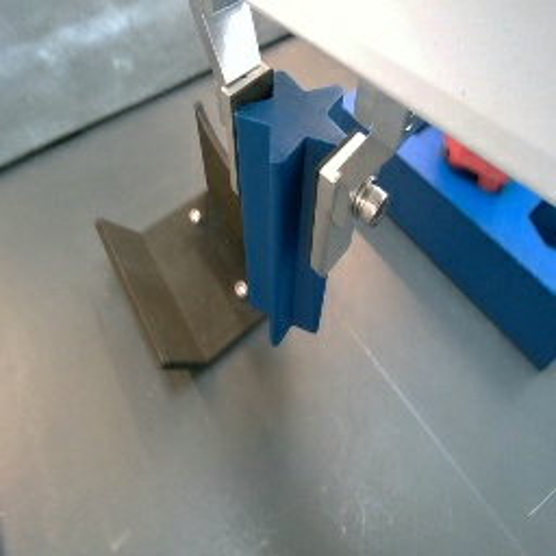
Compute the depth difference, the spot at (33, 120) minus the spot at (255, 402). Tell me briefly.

The gap is 125 millimeters.

